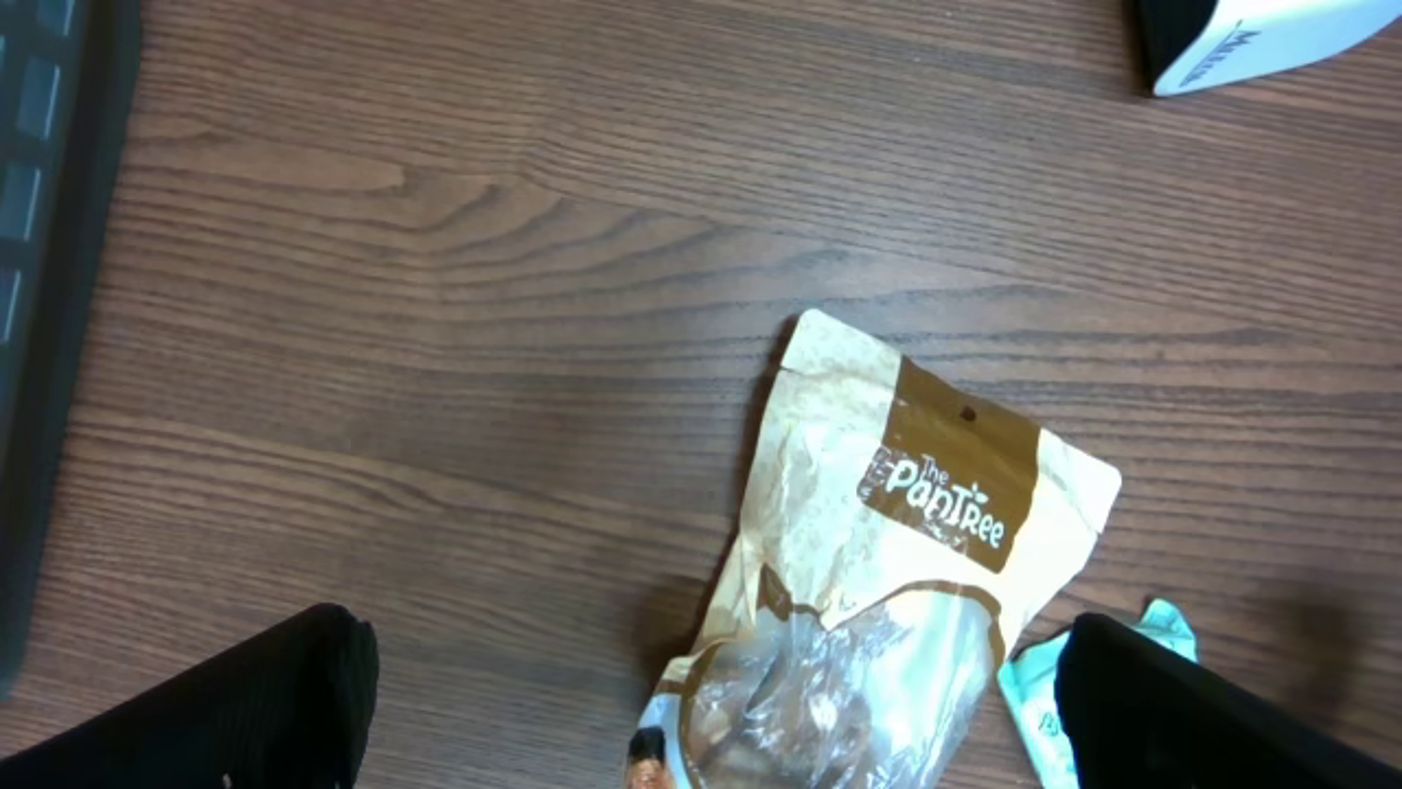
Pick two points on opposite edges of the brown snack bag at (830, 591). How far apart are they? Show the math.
Physical span ≈ 11.4 cm
Endpoints: (730, 552), (1001, 659)
Span in pixels = √((1001 − 730)² + (659 − 552)²) = 291 px
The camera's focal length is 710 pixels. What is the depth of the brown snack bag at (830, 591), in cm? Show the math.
Depth = focal length × physical span ÷ span in pixels = 710 × 11.4 ÷ 291 = 27.8 cm
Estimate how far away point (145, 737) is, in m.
0.06
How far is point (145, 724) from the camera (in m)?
0.06
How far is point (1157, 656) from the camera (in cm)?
7.8
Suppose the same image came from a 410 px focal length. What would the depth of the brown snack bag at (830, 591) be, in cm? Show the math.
Depth = focal length × physical span ÷ span in pixels = 410 × 11.4 ÷ 291 = 16.1 cm
